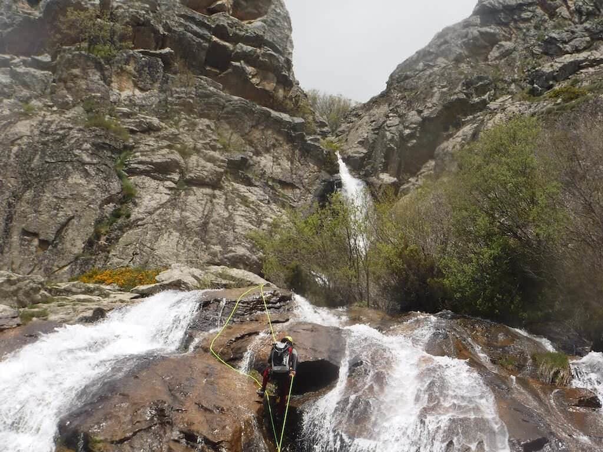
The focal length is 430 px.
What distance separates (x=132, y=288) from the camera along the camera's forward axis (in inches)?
816

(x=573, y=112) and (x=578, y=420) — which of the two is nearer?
(x=578, y=420)

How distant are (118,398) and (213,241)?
56.3 feet

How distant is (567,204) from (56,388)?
16812 mm

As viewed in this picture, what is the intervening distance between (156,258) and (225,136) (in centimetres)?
1400

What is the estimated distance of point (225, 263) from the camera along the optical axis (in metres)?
25.4

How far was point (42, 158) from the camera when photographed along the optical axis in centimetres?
2548

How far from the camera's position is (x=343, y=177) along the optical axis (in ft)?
131

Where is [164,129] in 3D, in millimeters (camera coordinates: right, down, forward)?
(-10131, -7168, 31719)

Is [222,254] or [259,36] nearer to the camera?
[222,254]

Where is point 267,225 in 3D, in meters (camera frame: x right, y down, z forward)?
(-2.29, -0.02, 28.50)

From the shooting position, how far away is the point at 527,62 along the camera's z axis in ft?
132

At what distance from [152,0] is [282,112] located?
48.4ft

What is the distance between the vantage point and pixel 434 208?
68.4 ft

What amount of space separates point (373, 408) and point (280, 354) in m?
2.45

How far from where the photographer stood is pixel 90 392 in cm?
988

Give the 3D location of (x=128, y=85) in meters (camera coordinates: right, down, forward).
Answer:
(-13.32, -10.87, 33.03)

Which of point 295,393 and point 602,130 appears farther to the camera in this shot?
point 602,130

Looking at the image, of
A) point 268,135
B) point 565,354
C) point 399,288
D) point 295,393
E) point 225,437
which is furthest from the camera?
point 268,135

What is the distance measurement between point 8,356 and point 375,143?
35351 mm

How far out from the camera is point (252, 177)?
32.8 metres

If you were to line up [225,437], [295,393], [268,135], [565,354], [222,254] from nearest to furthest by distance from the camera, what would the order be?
[225,437] → [295,393] → [565,354] → [222,254] → [268,135]

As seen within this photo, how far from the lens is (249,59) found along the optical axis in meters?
39.0
